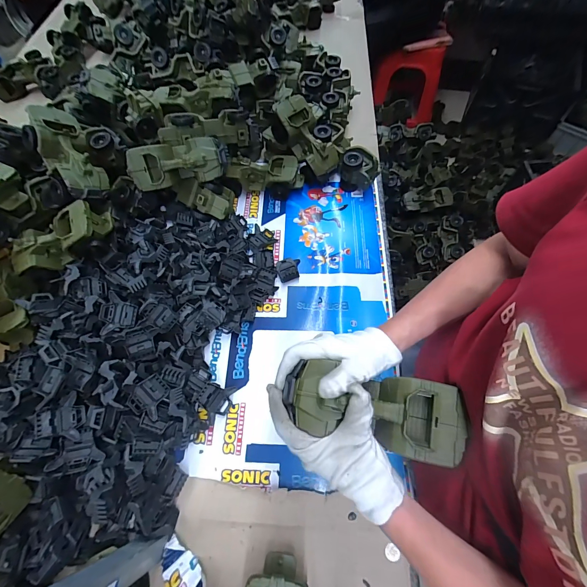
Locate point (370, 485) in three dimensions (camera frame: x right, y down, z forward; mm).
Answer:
(75, 185, 295)

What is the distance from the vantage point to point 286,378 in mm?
344

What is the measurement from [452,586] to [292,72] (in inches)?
40.55

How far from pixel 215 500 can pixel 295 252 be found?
0.461m

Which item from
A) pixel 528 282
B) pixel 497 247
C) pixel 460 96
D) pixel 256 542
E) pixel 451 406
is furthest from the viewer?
pixel 460 96

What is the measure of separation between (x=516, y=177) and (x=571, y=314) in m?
1.384

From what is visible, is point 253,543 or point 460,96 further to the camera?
point 460,96

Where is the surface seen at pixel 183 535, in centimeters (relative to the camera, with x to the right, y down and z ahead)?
(-16.0, 35.1, 44.3)

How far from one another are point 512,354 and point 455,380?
12.0 cm

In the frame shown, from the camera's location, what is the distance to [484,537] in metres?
0.294

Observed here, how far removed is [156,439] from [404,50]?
1.711 m

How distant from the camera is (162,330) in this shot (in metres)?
0.510

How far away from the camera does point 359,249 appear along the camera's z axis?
0.647m

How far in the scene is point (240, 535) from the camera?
448 mm

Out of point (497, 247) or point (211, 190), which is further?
point (211, 190)

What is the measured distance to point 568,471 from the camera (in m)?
0.183

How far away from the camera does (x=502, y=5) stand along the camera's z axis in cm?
150.3

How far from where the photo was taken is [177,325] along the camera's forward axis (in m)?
0.525

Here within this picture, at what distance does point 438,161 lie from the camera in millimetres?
1599

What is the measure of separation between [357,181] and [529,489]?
62.1cm

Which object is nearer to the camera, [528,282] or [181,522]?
[528,282]

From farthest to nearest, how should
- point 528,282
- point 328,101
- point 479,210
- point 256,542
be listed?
point 479,210 → point 328,101 → point 256,542 → point 528,282

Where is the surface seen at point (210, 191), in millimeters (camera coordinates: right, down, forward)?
(-172, -211, 633)
